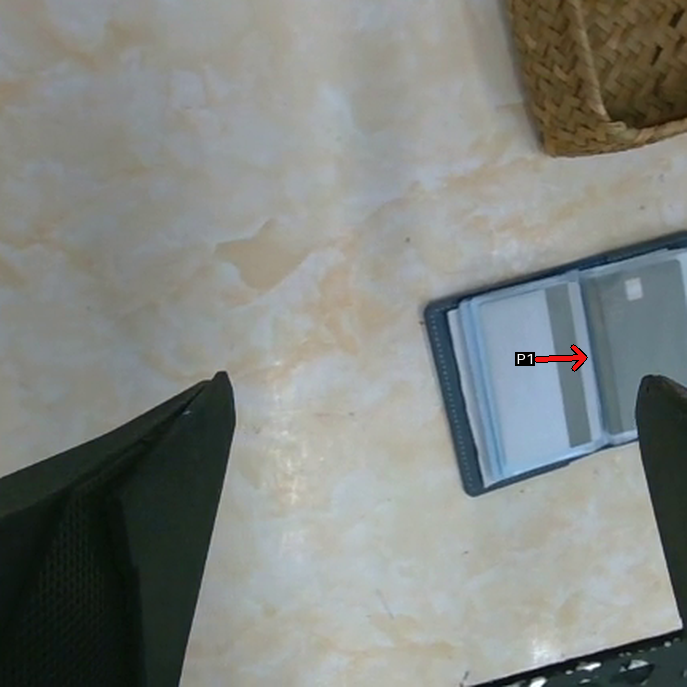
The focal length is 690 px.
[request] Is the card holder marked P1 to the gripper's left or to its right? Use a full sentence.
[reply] Horizontally, the card holder marked P1 is offset from the gripper to the right.
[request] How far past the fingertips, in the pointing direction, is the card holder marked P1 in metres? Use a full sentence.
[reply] The card holder marked P1 lies ahead of the gripper tips, along the gripper axis, by 0.126m.
